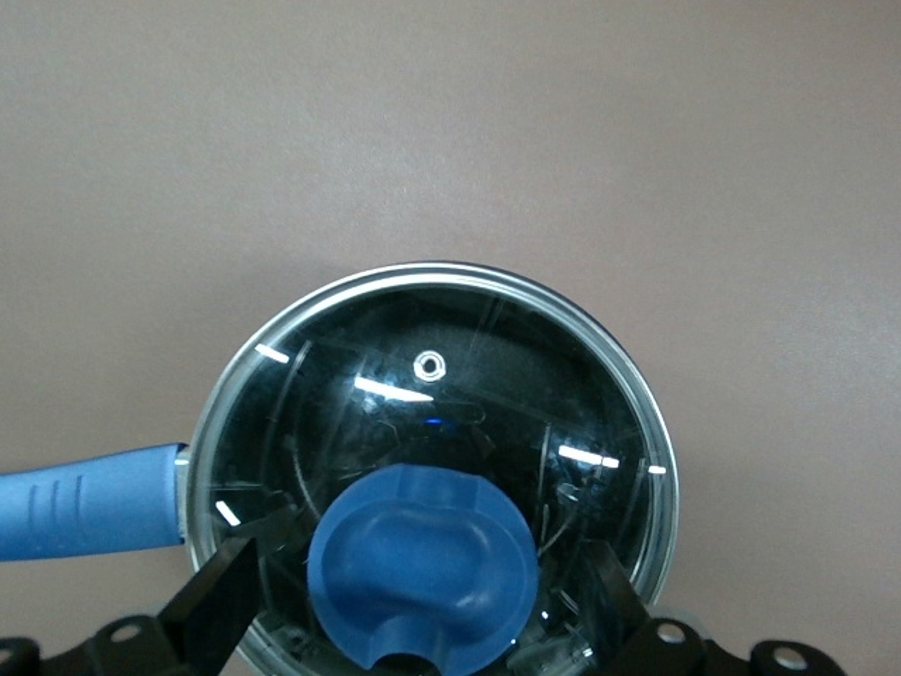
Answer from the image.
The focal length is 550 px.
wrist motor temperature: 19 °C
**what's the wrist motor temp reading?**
19 °C

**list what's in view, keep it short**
Lidded pan, gripper fingers, plain tabletop

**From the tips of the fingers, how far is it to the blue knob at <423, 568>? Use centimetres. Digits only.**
2.4

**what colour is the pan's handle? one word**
Blue

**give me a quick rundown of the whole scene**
A pan with a clear lid sits on a plain brownish-grey surface, its handle pointing off to the left. The black gripper fingers reach in from the bottom, one on either side of the lid's knob. Bright light reflections show on the glass.

